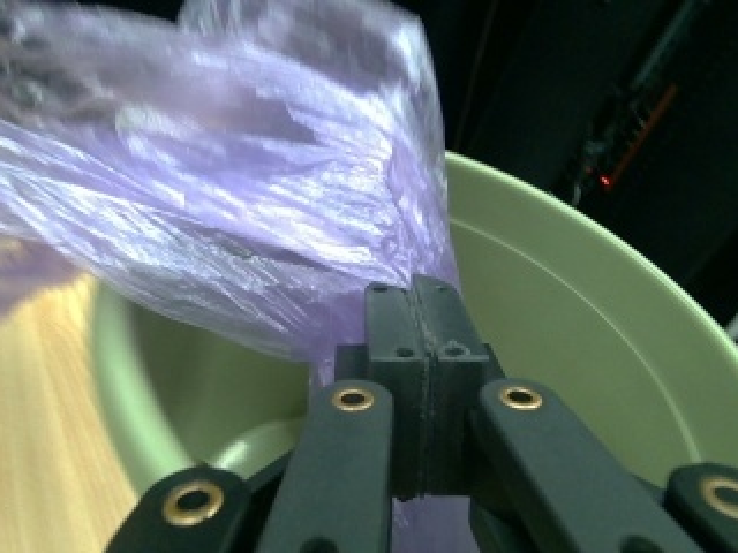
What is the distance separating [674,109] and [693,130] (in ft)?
0.471

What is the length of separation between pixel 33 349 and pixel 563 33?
1.463m

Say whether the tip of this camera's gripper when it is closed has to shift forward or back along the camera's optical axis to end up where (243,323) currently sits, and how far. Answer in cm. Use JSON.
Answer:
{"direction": "forward", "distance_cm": 2.2}

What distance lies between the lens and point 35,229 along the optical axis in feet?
0.414

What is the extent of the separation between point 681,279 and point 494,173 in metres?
1.622

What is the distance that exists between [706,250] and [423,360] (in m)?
1.735

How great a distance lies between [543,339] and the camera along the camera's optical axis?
24.6 cm

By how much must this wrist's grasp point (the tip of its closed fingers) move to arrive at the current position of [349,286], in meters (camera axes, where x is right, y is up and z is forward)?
(-0.013, 0.004, 0.026)

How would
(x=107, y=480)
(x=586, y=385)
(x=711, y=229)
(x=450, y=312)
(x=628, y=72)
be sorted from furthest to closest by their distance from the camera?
(x=628, y=72)
(x=711, y=229)
(x=107, y=480)
(x=586, y=385)
(x=450, y=312)

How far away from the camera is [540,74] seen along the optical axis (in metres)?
1.429

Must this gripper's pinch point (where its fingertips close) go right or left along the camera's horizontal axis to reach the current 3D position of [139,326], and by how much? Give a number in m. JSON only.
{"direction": "left", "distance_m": 0.077}

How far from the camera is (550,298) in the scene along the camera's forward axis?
0.807 feet

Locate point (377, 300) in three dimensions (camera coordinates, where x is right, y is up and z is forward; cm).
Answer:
(0.2, -0.5, 10.6)

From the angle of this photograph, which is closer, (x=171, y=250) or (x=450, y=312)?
(x=450, y=312)

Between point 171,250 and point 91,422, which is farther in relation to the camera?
point 91,422

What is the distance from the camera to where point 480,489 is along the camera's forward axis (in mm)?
76

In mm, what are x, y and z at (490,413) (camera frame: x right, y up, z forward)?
(16, -19, 68)

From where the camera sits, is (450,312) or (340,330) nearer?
(450,312)

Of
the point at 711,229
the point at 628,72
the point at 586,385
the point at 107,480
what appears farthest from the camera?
the point at 628,72

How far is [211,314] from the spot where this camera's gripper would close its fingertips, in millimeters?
53

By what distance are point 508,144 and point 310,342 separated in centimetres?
155.5

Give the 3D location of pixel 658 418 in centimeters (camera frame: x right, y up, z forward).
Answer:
(11.3, -5.5, 19.6)

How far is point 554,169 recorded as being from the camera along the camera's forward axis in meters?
1.528

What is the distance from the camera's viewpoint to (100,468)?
0.896 feet

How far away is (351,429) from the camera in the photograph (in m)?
0.065

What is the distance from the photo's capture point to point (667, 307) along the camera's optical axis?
207 mm

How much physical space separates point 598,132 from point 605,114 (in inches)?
2.59
